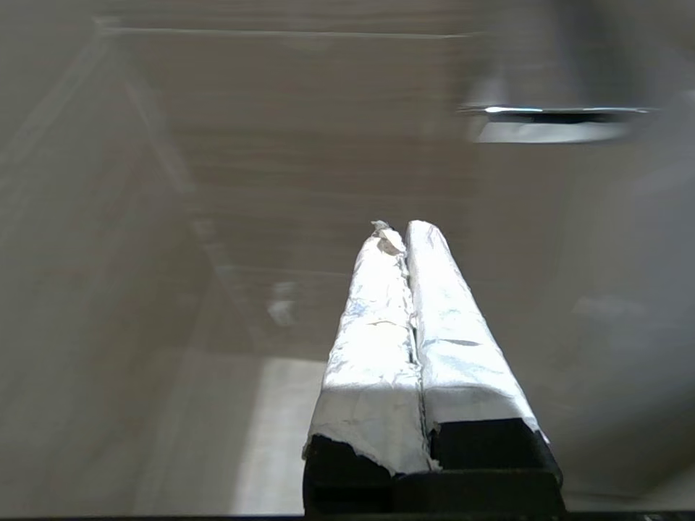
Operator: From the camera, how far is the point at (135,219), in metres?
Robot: I'd estimate 0.443 m.
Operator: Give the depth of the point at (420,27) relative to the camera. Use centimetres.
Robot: That's 33.3 cm.
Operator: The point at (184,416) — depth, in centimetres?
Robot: Its depth is about 57.4 cm.
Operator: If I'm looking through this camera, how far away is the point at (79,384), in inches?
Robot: The camera is 14.8 in from the point at (79,384).
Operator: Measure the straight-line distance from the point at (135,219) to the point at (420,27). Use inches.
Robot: It comes to 11.9 in.
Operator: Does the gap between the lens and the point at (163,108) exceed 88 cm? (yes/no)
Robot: No.
